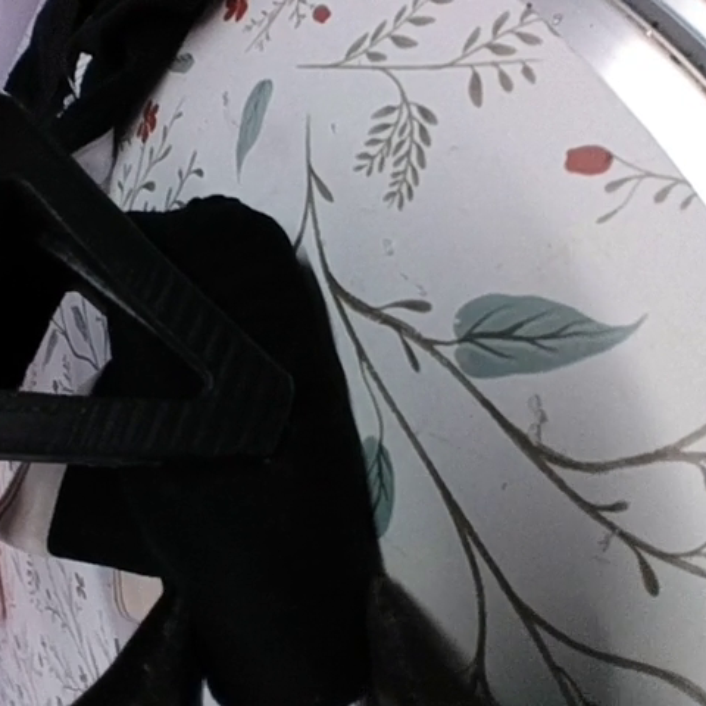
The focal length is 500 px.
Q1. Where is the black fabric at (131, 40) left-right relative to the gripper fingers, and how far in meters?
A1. 0.059 m left

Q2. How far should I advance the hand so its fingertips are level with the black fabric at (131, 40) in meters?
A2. 0.138 m

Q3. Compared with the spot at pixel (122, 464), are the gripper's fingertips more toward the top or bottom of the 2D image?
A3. bottom

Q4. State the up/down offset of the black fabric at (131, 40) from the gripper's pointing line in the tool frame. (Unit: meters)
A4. 0.124 m up

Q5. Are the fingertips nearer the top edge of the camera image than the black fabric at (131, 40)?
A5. no

